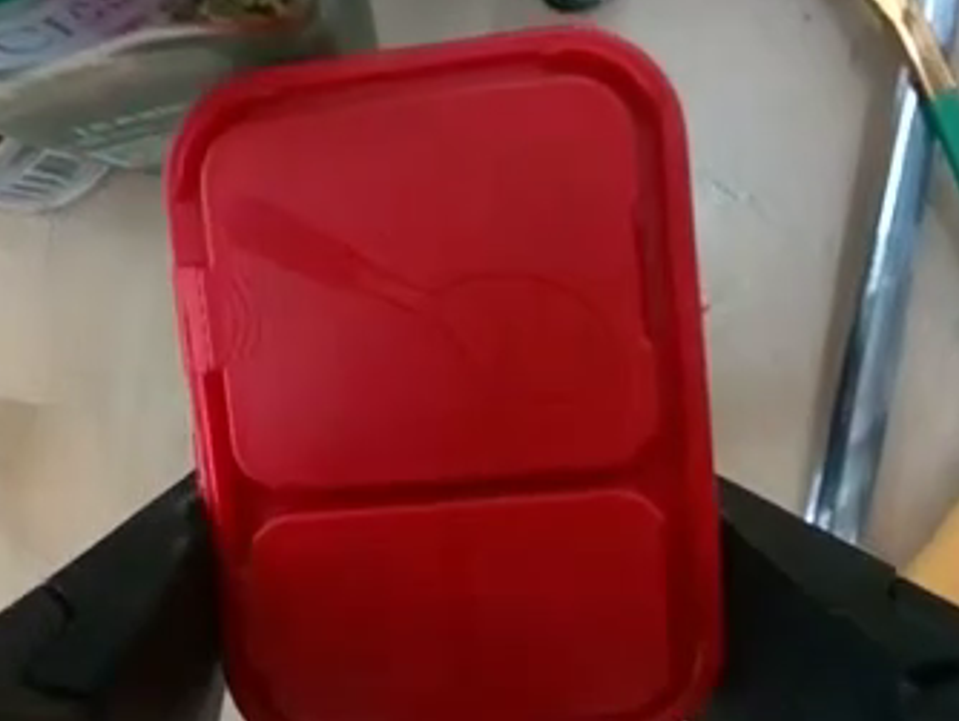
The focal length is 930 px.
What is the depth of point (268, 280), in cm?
8.5
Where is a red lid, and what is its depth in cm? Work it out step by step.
Position in the image: (437, 239)
Edges: (200, 441), (706, 391)
Size in the image = √((706 - 200)² + (441 - 391)²) = 508 px
Actual size ≈ 4.6 cm
Distance = focal length × actual size / size in the image = 930 × 4.6 / 508 = 8.4 cm
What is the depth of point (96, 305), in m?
0.170
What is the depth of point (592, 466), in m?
0.082
